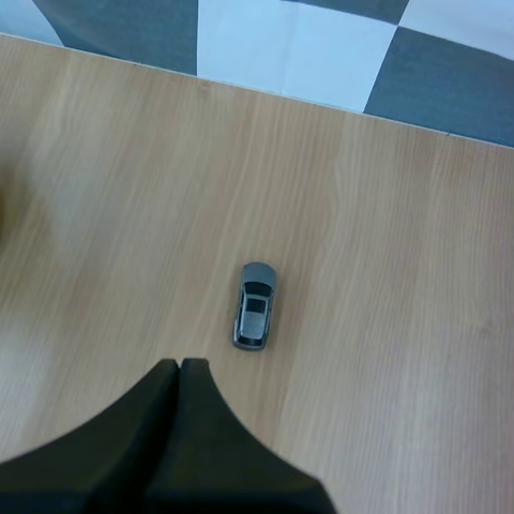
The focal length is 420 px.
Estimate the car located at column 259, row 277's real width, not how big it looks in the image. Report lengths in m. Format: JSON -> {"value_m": 0.026}
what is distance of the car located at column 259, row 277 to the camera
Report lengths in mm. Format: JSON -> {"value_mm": 319}
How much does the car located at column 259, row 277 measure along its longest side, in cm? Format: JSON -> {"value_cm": 6.7}
